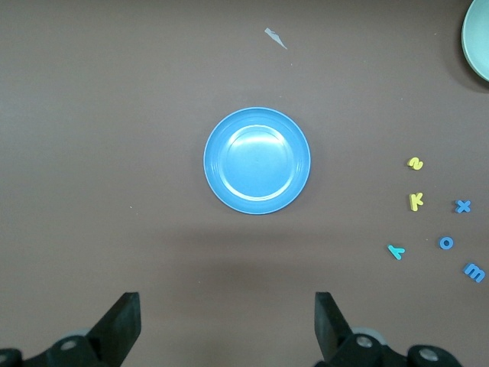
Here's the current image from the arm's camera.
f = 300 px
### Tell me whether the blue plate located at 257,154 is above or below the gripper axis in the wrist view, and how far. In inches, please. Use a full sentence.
In gripper coordinates, the vertical delta from the gripper's pointing axis to the blue plate located at 257,154 is 3.4 inches up.

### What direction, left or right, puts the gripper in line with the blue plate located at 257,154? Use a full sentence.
Aligning the TCP with the blue plate located at 257,154 requires a shift to the right.

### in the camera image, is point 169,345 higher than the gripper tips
No.

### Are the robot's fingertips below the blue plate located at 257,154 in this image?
Yes.

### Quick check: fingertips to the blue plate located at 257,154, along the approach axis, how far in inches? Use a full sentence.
The forward distance from the fingertips along the tool axis to the blue plate located at 257,154 is 16.0 inches.

